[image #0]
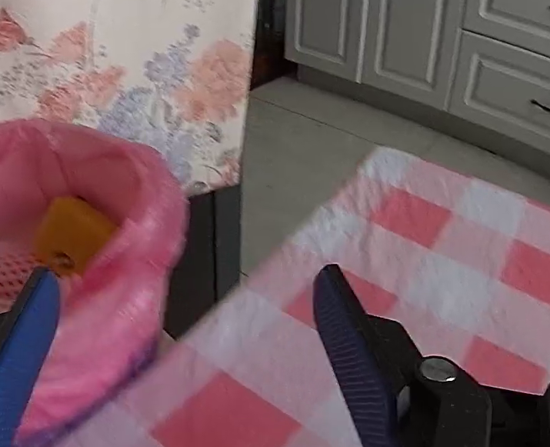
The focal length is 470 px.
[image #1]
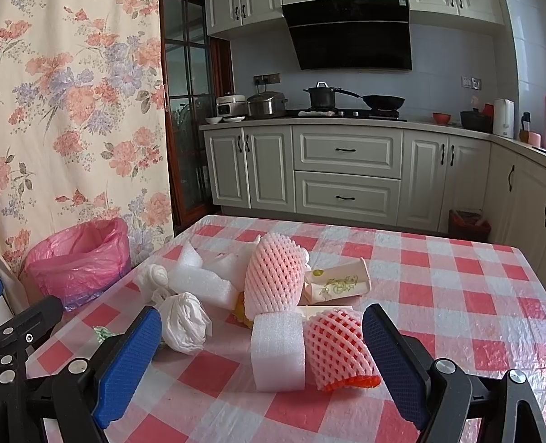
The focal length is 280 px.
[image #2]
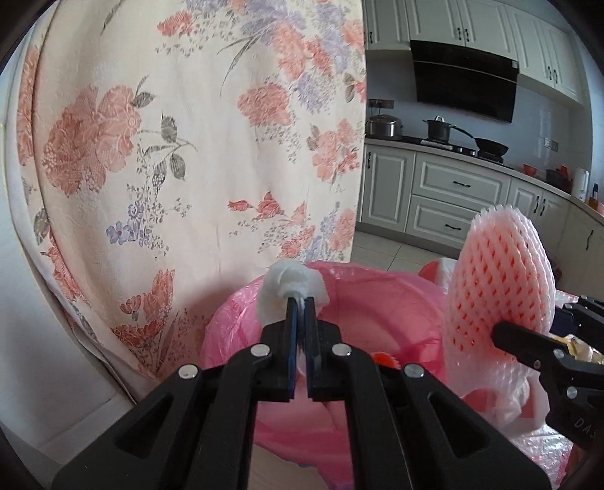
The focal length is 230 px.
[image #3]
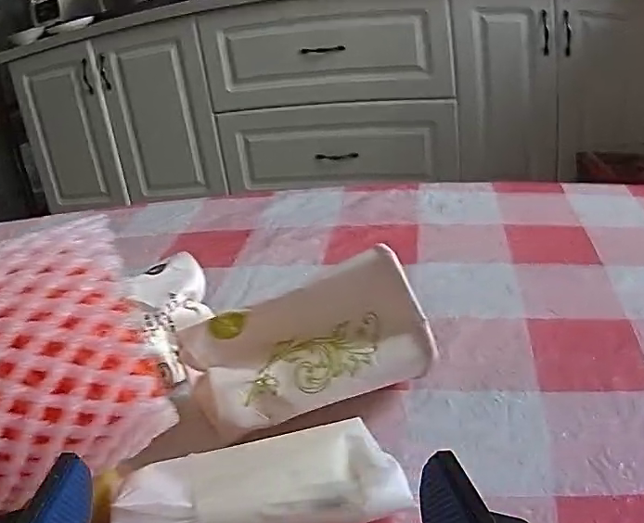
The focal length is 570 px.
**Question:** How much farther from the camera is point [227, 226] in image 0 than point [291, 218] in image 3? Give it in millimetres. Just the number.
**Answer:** 388

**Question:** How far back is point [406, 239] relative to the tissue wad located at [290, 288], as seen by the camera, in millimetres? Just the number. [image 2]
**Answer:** 1575

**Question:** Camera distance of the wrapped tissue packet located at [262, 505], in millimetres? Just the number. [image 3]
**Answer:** 163

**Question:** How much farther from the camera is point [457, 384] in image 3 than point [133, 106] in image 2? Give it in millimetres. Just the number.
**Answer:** 100

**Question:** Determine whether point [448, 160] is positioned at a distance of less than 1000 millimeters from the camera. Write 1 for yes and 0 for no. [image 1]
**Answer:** 0

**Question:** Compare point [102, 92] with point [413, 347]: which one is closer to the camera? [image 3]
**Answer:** point [413, 347]

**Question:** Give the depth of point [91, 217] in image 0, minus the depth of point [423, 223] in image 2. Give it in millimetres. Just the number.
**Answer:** -1237

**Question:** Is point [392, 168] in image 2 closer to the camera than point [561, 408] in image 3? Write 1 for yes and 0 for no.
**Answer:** 0

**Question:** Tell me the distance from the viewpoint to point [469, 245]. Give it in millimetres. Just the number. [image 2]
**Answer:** 108

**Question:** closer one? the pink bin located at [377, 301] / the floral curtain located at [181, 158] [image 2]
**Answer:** floral curtain

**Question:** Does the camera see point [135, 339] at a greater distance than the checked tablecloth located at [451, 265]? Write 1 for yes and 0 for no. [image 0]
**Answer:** 0

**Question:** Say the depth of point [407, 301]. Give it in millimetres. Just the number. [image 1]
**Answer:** 373

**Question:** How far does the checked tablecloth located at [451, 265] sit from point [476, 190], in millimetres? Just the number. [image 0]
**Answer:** 105

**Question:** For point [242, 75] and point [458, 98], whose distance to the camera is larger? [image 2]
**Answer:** point [458, 98]

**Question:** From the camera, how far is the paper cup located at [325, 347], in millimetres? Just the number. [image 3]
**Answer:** 214

